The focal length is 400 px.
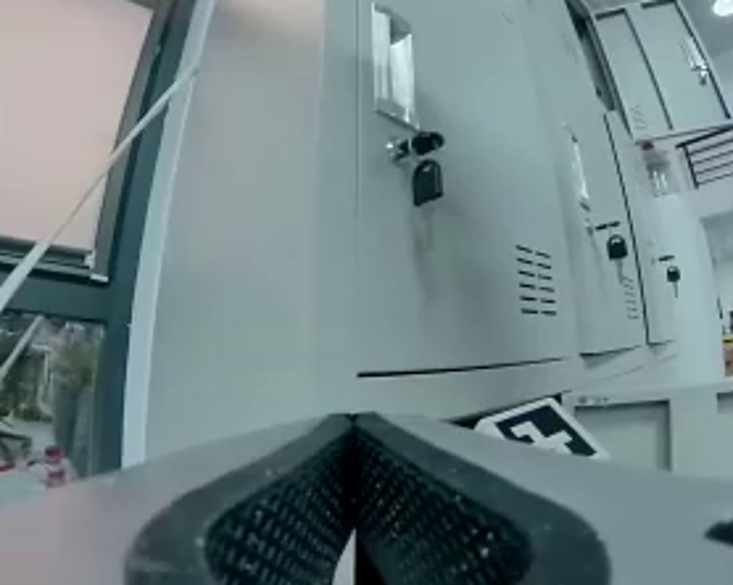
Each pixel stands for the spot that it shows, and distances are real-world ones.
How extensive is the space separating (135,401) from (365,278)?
0.649 meters

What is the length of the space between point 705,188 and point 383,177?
7.038 meters

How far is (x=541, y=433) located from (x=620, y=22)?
114.6cm

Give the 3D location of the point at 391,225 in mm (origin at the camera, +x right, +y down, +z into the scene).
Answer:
(16, -41, 241)

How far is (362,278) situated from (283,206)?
0.067 m

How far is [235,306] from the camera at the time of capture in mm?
281

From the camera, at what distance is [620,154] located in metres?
0.652

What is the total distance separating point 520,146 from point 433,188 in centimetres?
21.6

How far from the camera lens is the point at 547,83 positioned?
0.464 meters

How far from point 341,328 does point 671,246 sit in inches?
37.06

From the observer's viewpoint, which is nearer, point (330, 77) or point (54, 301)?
point (330, 77)

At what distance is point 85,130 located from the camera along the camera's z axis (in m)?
0.732

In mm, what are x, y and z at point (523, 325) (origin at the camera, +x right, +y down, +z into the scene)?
(131, 30, 326)

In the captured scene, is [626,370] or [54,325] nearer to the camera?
[626,370]

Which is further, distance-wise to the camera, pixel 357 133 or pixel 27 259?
pixel 27 259

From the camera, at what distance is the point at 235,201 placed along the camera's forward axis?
0.307m

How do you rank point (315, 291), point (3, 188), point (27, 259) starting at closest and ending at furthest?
point (315, 291), point (27, 259), point (3, 188)

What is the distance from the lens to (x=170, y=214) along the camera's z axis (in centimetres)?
54.1

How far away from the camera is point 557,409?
0.281 metres

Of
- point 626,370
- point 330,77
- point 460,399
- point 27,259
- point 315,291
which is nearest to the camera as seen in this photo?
point 315,291

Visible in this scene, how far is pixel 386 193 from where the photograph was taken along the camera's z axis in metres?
0.240

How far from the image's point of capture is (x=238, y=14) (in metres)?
0.419

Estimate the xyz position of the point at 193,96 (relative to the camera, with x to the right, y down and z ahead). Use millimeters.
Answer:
(-277, -308, 548)
